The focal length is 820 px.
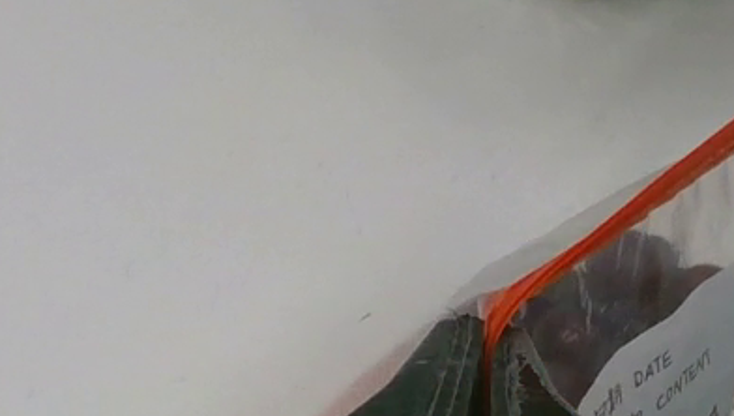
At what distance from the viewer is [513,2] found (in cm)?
53.0

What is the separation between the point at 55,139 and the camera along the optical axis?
1.604 feet

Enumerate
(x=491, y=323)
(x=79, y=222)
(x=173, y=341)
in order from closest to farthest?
1. (x=491, y=323)
2. (x=173, y=341)
3. (x=79, y=222)

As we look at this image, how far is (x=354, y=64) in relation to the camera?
0.507 meters

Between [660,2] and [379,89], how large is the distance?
201 mm

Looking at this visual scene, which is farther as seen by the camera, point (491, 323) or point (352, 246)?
point (352, 246)

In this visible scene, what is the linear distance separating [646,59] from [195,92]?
10.85 inches

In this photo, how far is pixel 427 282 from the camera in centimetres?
42.4

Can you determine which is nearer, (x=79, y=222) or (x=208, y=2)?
(x=79, y=222)

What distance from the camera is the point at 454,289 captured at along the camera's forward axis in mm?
420

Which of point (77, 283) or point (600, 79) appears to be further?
point (600, 79)

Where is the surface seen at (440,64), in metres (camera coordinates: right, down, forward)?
(0.047, -0.088, 0.504)

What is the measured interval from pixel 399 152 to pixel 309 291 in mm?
99

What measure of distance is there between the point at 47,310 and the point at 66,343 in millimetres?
22

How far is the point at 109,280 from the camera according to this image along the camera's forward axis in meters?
0.437

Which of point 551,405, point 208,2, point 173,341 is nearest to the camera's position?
point 551,405

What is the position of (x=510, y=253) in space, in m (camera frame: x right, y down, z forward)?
(0.076, 0.024, 0.424)

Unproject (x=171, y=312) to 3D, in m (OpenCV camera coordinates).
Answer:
(-0.095, 0.052, 0.424)

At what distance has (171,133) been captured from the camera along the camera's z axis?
1.596 ft

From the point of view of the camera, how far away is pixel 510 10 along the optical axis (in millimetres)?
526

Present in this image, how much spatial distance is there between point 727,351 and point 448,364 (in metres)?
0.106

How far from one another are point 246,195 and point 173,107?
0.078m

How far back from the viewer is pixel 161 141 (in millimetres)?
483
